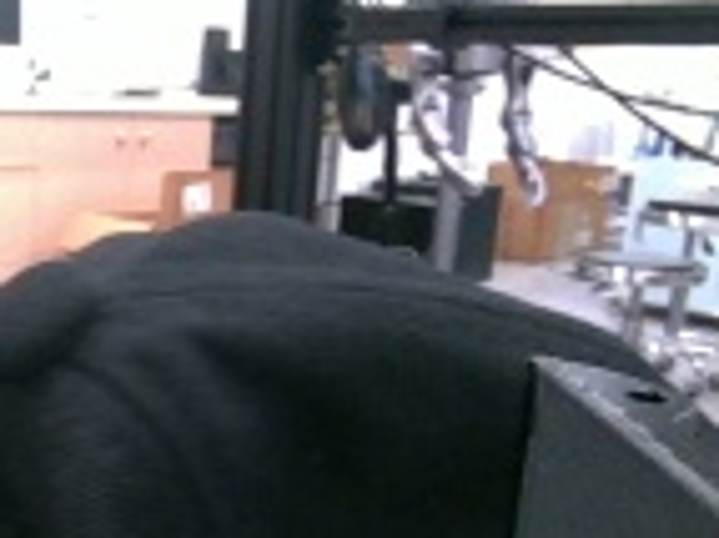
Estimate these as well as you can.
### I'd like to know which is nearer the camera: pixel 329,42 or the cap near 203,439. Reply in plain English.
Of pixel 329,42 and the cap near 203,439, the one in front from the camera's view is the cap near 203,439.

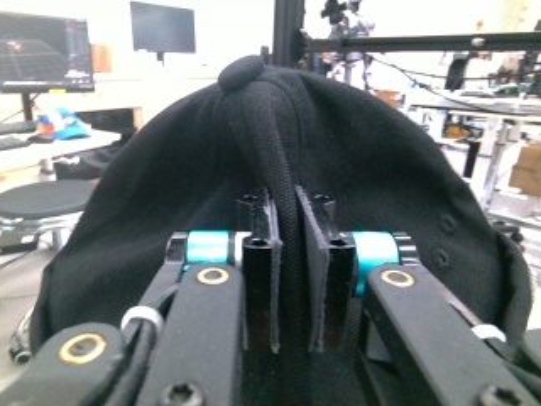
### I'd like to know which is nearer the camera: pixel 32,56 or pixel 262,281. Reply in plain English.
Of pixel 32,56 and pixel 262,281, the one in front from the camera's view is pixel 262,281.

